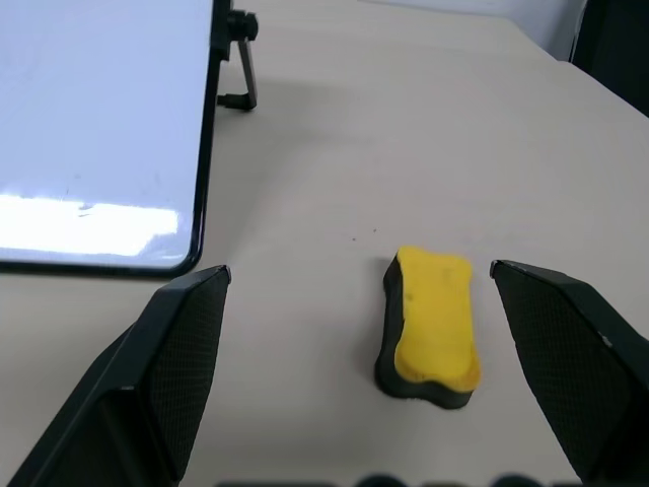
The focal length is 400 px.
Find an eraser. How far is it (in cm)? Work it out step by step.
Pixel: (429, 323)
Edge pixels: (383, 323), (474, 331)
Size in pixels = √((474 − 383)² + (331 − 323)²) = 91 px
Real size ≈ 3.7 cm
Distance = focal length × real size ÷ size in pixels = 400 × 3.7 ÷ 91 = 16.3 cm
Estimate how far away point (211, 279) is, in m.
0.09
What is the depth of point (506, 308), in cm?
9.7
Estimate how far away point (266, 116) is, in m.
0.28
